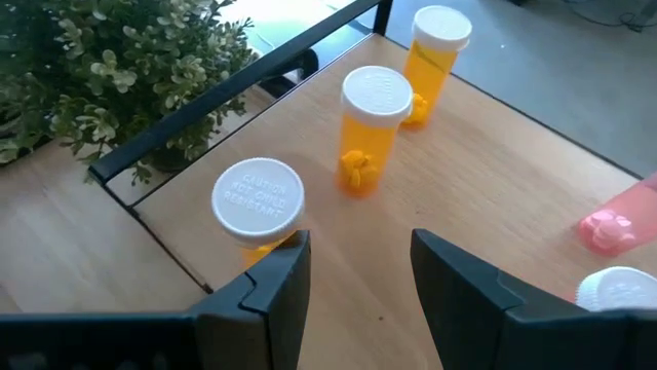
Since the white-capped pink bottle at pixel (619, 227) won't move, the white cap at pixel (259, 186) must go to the right in the image to meet it.
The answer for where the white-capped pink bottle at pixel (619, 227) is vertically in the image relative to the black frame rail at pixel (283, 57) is down.
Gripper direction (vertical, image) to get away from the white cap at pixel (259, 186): down.
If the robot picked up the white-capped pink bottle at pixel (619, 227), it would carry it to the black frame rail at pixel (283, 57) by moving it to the left in the frame.
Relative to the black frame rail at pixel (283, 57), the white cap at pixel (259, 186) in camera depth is closer.
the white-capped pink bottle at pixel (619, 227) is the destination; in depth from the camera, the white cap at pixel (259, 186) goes farther
